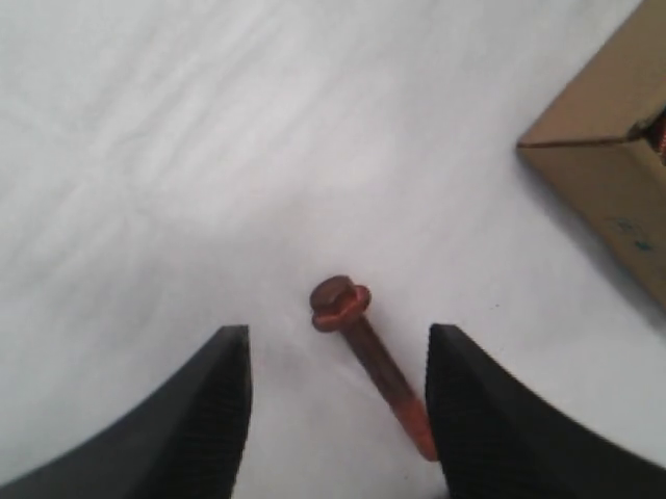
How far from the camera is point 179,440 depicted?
2.86 inches

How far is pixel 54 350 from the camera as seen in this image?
15.5cm

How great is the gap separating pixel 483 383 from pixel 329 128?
97 millimetres

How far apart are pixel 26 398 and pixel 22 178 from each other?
66 millimetres

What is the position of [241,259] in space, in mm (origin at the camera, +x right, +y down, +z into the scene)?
(-29, 10, 161)

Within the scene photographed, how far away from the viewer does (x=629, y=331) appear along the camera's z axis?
19.1cm

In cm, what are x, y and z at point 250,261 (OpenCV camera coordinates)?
(-2.6, 1.1, 16.2)

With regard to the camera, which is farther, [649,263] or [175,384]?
[649,263]

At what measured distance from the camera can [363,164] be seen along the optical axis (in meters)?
0.165

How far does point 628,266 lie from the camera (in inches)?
7.17

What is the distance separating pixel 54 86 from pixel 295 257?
3.32 inches

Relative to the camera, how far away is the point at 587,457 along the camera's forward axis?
0.067 metres

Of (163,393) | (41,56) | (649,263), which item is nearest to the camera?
(163,393)

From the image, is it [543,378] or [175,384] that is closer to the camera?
[175,384]

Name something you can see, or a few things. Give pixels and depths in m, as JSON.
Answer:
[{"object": "bolt", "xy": [377, 372], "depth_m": 0.165}]

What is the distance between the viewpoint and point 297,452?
0.173 metres

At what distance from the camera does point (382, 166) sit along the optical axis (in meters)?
0.166
